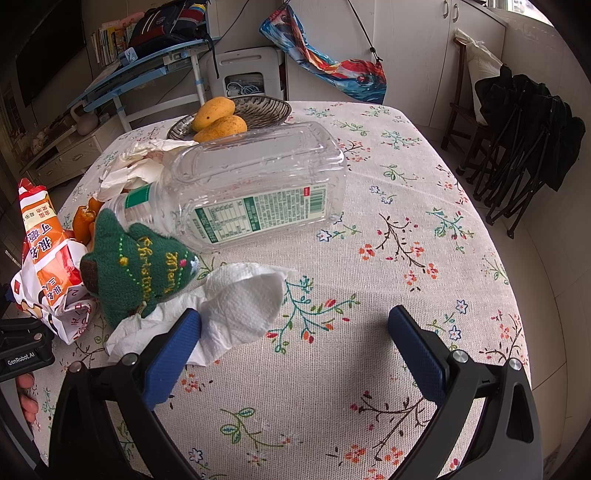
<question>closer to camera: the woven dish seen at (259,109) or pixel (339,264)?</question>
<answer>pixel (339,264)</answer>
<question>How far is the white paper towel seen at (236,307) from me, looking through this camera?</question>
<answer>9.7 cm</answer>
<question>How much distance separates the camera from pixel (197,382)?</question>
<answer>9.6 cm</answer>
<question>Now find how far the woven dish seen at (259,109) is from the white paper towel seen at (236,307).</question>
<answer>28.0 cm</answer>
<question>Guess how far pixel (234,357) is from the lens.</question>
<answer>10.5 cm</answer>
